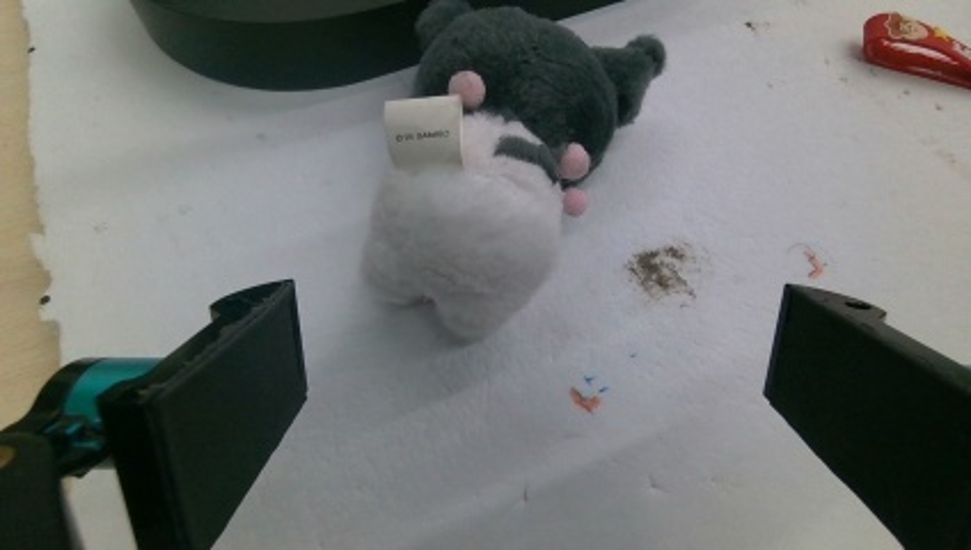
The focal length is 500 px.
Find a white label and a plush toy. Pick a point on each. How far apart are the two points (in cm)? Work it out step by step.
White label: at (422, 120), depth ~ 11.0 cm
Plush toy: at (463, 239), depth ~ 11.0 cm
Offset in the image plane ~ 2.8 cm
Depth offset = 11.0 - 11.0 = 0.0 cm
Straight-line distance = sqrt(offset in the image plane**2 + depth offset**2) = sqrt(2.8**2 + 0.0**2) = 2.8 cm
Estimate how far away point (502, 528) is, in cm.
12.5
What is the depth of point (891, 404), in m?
0.070
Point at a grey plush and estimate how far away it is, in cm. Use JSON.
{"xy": [569, 85], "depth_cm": 13.8}
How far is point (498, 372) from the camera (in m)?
0.145
